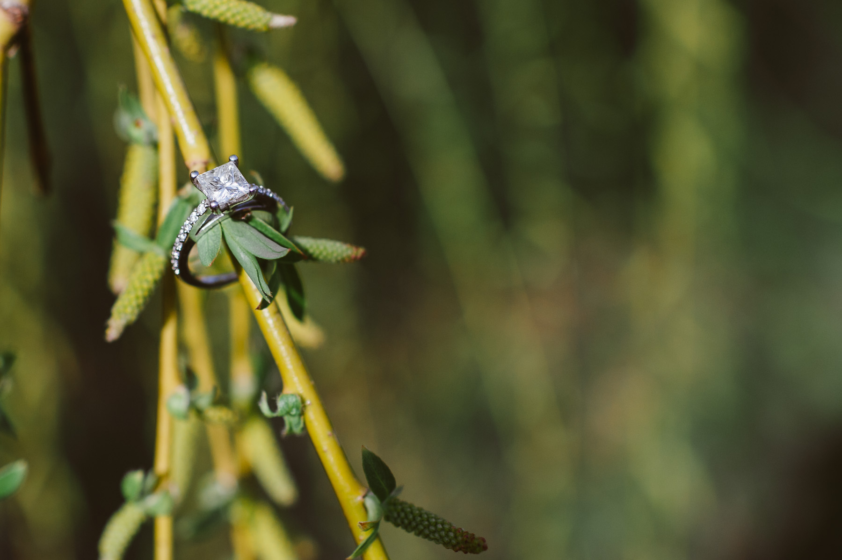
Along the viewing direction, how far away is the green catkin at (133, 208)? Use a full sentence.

The green catkin at (133, 208) has a depth from the camera of 14.3cm.

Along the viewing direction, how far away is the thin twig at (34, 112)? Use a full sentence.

The thin twig at (34, 112) has a depth from the camera of 15.5cm.

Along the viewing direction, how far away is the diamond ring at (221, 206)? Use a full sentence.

The diamond ring at (221, 206) has a depth from the camera of 10.4cm.

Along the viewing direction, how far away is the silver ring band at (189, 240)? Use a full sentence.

The silver ring band at (189, 240) has a depth from the camera of 11.3cm.

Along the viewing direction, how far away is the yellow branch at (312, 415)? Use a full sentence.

The yellow branch at (312, 415) has a depth from the camera of 10.7cm.

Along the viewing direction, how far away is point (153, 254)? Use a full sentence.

Point (153, 254) has a depth from the camera of 12.6cm.

